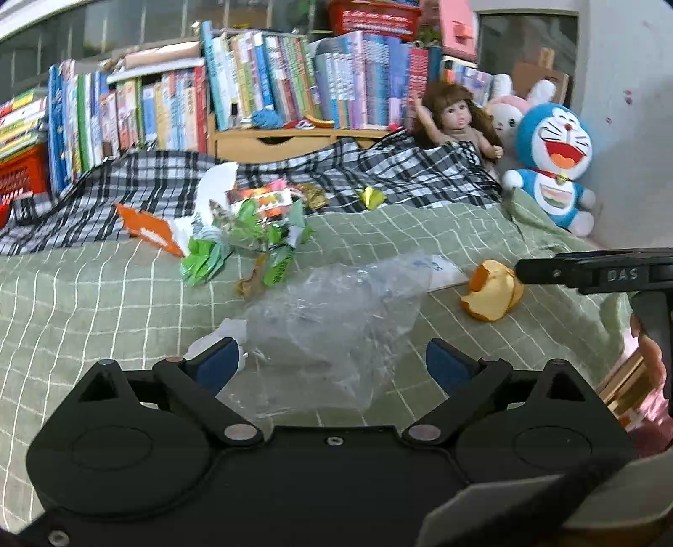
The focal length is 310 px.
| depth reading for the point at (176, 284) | 26.9 centimetres. |
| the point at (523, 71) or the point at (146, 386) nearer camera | The point at (146, 386). |
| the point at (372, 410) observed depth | 18.5 centimetres. |
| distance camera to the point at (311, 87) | 60.6 centimetres. |
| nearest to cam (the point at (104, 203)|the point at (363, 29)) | The point at (104, 203). |
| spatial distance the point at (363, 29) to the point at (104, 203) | 64.4 centimetres. |
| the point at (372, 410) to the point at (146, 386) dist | 14.5 centimetres. |
